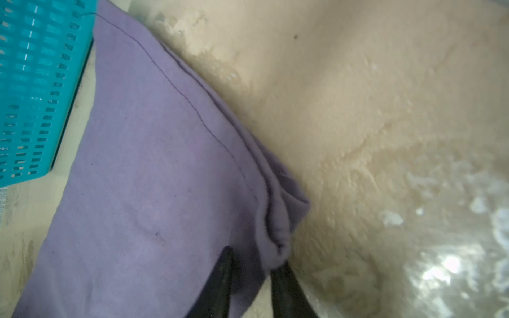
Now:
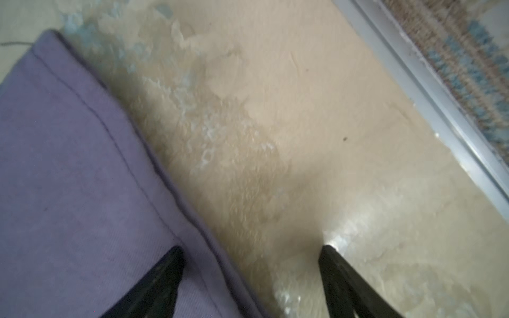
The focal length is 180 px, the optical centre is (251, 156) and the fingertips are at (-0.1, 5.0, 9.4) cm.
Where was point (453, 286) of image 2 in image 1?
[492, 160]
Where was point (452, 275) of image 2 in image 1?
[487, 146]
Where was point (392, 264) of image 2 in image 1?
[381, 151]
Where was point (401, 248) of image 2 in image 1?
[389, 128]
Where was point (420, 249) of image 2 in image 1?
[419, 123]
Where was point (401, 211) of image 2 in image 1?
[379, 83]
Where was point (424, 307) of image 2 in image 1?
[445, 198]
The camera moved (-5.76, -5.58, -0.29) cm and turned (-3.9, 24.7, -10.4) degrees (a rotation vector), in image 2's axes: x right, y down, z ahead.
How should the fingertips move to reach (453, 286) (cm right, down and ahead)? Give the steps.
Match in image 1: (492, 160)
Lens distortion: small
Without the rotation = (492, 160) rotated by (3.9, -24.7, 10.4) degrees = (347, 172)
Disparity in y = 172 − 286 = -114 px
Pixels from centre = 172 − 156 = 16 px
Depth = (focal length × move down − pixels from centre × move ahead) ÷ disparity = (180 × (-5.58) − 16 × (-0.29)) ÷ (-114) = (-1004.4 − (-4.64)) ÷ (-114) = -999.76 ÷ (-114) = 8.8 cm
Right of the camera ≈ 10.0 cm
Down from the camera ≈ 5.9 cm
Offset = (right, down, depth) − fingertips = (10.0, 5.9, 8.8) − (-0.1, 5.0, 9.4) = (10.1, 0.9, -0.6) cm
Is that point where the fingertips would close? no
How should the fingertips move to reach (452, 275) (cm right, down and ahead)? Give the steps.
Match in image 1: (487, 146)
Lens distortion: small
Without the rotation = (487, 146) rotated by (3.9, -24.7, 10.4) degrees = (346, 162)
Disparity in y = 162 − 275 = -113 px
Pixels from centre = 162 − 156 = 6 px
Depth = (focal length × move down − pixels from centre × move ahead) ÷ disparity = (180 × (-5.58) − 6 × (-0.29)) ÷ (-113) = (-1004.4 − (-1.74)) ÷ (-113) = -1002.66 ÷ (-113) = 8.9 cm
Right of the camera ≈ 10.0 cm
Down from the camera ≈ 5.5 cm
Offset = (right, down, depth) − fingertips = (10.0, 5.5, 8.9) − (-0.1, 5.0, 9.4) = (10.1, 0.5, -0.5) cm
Is that point where the fingertips would close? no
